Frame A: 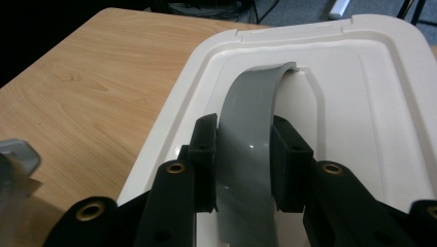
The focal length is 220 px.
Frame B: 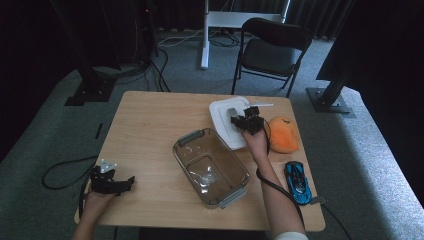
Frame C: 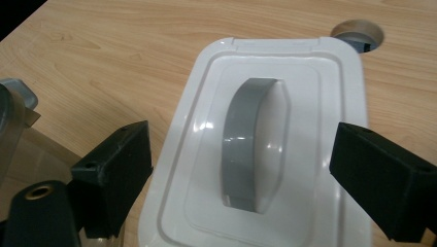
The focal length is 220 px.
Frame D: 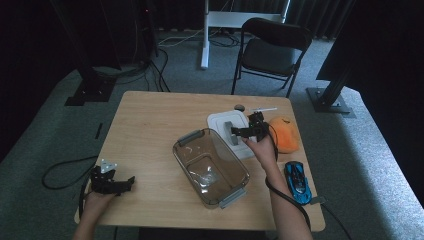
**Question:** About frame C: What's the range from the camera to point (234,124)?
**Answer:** Approximately 16 centimeters

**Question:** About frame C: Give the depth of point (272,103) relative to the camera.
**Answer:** Approximately 21 centimeters

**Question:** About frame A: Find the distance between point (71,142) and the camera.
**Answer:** Approximately 29 centimeters

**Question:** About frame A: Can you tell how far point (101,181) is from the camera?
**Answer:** Approximately 24 centimeters

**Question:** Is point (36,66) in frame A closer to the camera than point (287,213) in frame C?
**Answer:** No

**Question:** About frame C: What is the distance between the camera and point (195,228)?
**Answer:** Approximately 18 centimeters

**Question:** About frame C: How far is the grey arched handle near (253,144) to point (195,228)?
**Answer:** Approximately 9 centimeters

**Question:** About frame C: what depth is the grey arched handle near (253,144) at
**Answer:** Approximately 16 centimeters

